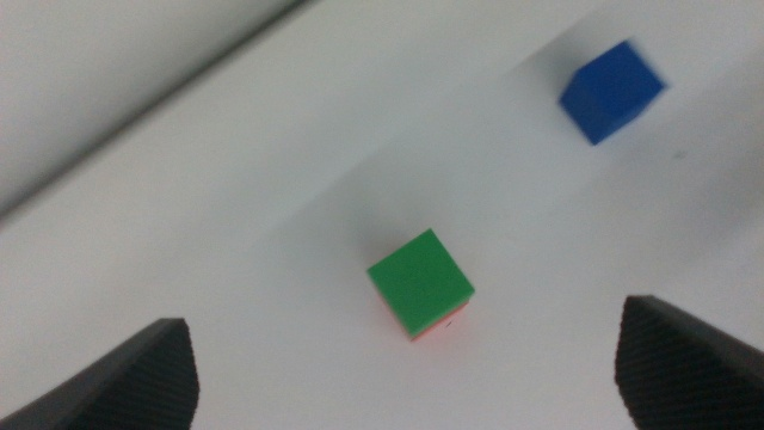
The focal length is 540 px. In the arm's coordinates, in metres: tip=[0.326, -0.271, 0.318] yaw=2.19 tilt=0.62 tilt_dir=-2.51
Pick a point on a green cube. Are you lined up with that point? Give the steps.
Green cube: at (425, 288)
Spot straight below the gripper: (396, 358)
Offset right in the picture ≈ 0.018 m
Offset up in the picture ≈ 0.039 m
Picture right, in the arm's axes = (cos(yaw), sin(yaw)) = (cos(2.19), sin(2.19)) = (-0.580, 0.814)
Picture up, in the arm's axes = (-sin(yaw), cos(yaw)) = (-0.814, -0.580)
Move = offset right * picture right + offset up * picture up = 0.018 * (-0.580, 0.814) + 0.039 * (-0.814, -0.580) = (-0.042, -0.008) m
Target = tip + move = (0.326, -0.271) + (-0.042, -0.008) = (0.284, -0.279) m
Distance to move = sqrt((-0.042)^2 + (-0.008)^2) = 0.043 m
Lined up (within 0.02 m)? 0.043 >= 0.02, so no
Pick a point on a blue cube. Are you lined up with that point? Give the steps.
Blue cube: at (614, 87)
Spot straight below the gripper: (396, 358)
Offset right in the picture ≈ 0.173 m
Offset up in the picture ≈ 0.194 m
Picture right, in the arm's axes = (cos(yaw), sin(yaw)) = (cos(2.19), sin(2.19)) = (-0.580, 0.814)
Picture up, in the arm's axes = (-sin(yaw), cos(yaw)) = (-0.814, -0.580)
Move = offset right * picture right + offset up * picture up = 0.173 * (-0.580, 0.814) + 0.194 * (-0.814, -0.580) = (-0.258, 0.028) m
Target = tip + move = (0.326, -0.271) + (-0.258, 0.028) = (0.068, -0.243) m
Distance to move = sqrt((-0.258)^2 + 0.028^2) = 0.260 m
Lined up (within 0.02 m)? 0.260 >= 0.02, so no
